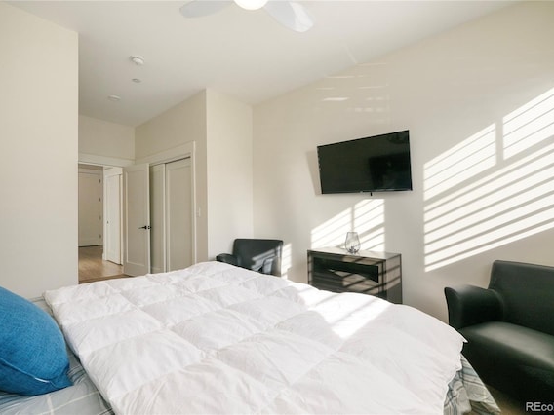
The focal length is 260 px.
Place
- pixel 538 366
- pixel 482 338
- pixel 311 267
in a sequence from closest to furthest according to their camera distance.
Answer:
pixel 538 366, pixel 482 338, pixel 311 267

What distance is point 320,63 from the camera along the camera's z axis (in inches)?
115

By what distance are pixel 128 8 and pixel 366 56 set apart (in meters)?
2.24

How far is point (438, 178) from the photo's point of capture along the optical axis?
8.03ft

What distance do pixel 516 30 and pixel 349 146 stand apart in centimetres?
156

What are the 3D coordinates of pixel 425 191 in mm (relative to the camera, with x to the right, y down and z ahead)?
(1422, -154, 2517)

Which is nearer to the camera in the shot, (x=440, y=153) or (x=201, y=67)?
(x=440, y=153)

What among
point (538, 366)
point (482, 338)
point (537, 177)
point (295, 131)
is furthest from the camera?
point (295, 131)

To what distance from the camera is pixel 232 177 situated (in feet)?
12.4

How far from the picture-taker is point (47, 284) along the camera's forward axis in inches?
86.6

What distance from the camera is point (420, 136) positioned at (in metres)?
2.55

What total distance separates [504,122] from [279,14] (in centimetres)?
196

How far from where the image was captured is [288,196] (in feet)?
11.8

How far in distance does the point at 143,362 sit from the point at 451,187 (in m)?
2.61

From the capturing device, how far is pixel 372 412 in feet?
2.17

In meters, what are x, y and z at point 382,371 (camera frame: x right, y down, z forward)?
(0.33, 0.51, 0.82)

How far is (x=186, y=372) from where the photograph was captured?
2.65 feet

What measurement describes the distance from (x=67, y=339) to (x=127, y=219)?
170 inches

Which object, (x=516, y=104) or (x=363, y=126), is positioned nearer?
(x=516, y=104)

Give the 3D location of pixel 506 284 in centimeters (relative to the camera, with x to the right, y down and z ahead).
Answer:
(165, 56, 189)

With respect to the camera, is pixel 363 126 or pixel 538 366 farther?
pixel 363 126

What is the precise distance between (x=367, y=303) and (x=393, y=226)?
158 centimetres

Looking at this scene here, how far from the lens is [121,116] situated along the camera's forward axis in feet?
14.2
